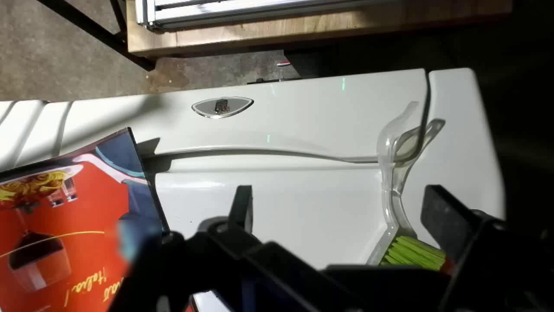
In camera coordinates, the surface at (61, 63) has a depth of 60.7 inches.
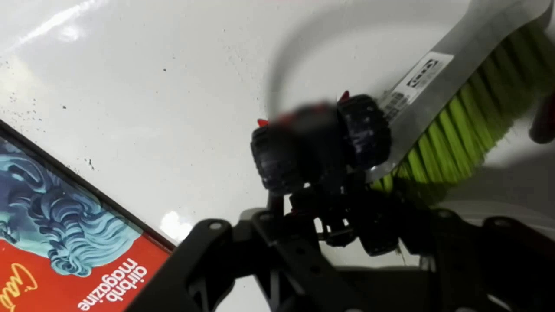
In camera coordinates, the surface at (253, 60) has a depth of 7.4 inches.
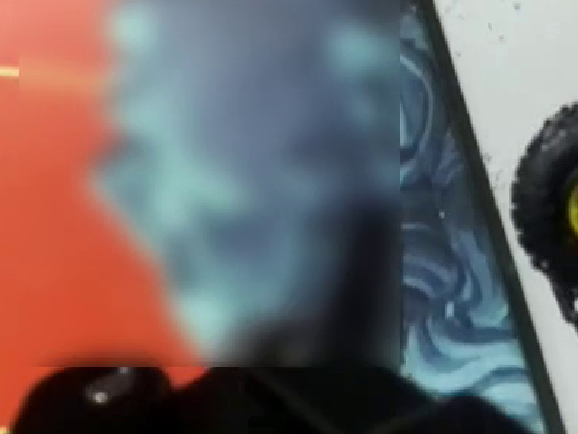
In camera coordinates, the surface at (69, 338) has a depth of 9.2 inches.
